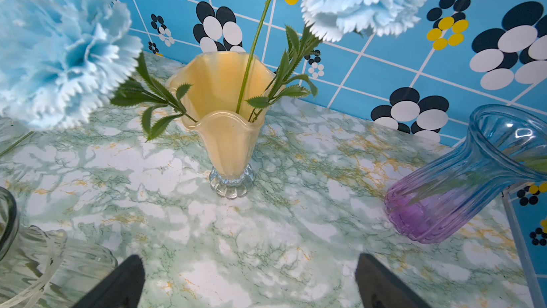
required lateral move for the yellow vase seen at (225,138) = left
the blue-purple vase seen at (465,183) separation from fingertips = 0.36 m
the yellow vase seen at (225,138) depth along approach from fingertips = 0.19 m
